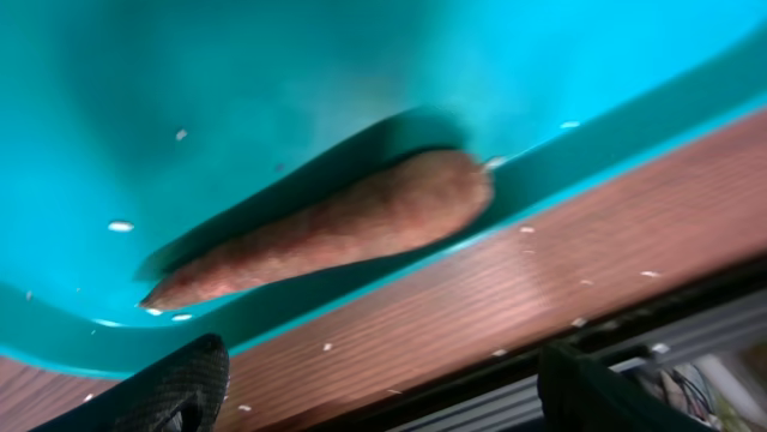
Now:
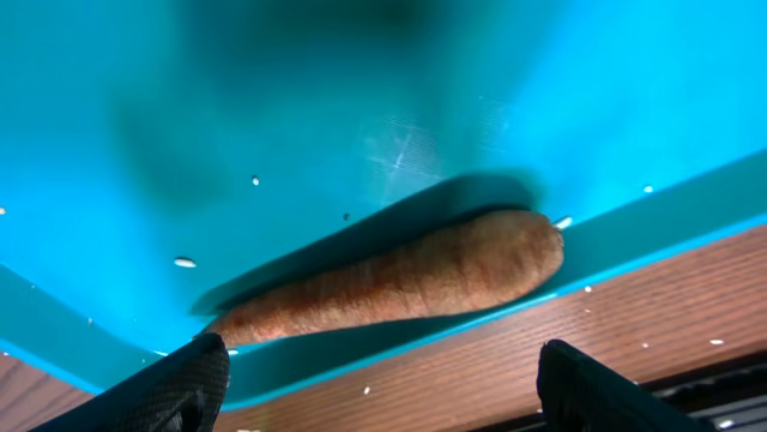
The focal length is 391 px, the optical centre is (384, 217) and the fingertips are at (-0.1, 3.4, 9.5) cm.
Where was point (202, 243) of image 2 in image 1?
[137, 204]
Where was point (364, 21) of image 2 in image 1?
out of view
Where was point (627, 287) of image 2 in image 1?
[563, 225]
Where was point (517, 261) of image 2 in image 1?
[440, 196]
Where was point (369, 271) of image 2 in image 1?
[304, 219]
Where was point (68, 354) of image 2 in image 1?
[9, 330]
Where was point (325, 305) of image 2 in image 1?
[264, 256]
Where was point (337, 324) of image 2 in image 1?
[279, 274]
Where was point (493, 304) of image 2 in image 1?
[425, 241]
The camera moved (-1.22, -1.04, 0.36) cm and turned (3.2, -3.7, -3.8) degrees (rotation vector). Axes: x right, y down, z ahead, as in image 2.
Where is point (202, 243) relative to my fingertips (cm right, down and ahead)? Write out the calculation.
In image 1: (137, 204)
Lens distortion: small
With the camera's turn undone = (137, 204) rotated by (-3.2, 3.7, 3.8) degrees = (172, 211)
Shift in y = 211 − 243 = -32 px
Pixels from centre = 211 − 217 = -6 px
Depth = (focal length × move down − pixels from centre × move ahead) / shift = (391 × (-1.04) − (-6) × 0.36) / (-32) = (-406.64 − (-2.16)) / (-32) = -404.48 / (-32) = 12.6 cm
Right of the camera = (x − centre x) × depth / focal length = (202 − 384) × 12.6 / 391 = -5.9 cm
Down from the camera = (y − centre y) × depth / focal length = (243 − 217) × 12.6 / 391 = 0.8 cm
Offset = (right, down, depth) − fingertips = (-5.9, 0.8, 12.6) − (-0.1, 3.4, 9.5) = (-5.8, -2.6, 3.1) cm
Between the fingers? no
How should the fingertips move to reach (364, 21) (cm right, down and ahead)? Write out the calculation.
In image 1: out of view, so can't triangulate
Depth ≈ 8.8 cm
Right of the camera = (x − centre x) × depth / focal length = (364 − 384) × 8.8 / 391 = -0.5 cm
Down from the camera = (y − centre y) × depth / focal length = (21 − 217) × 8.8 / 391 = -4.4 cm
Offset = (right, down, depth) − fingertips = (-0.5, -4.4, 8.8) − (-0.1, 3.4, 9.5) = (-0.4, -7.8, -0.7) cm
Between the fingers? no
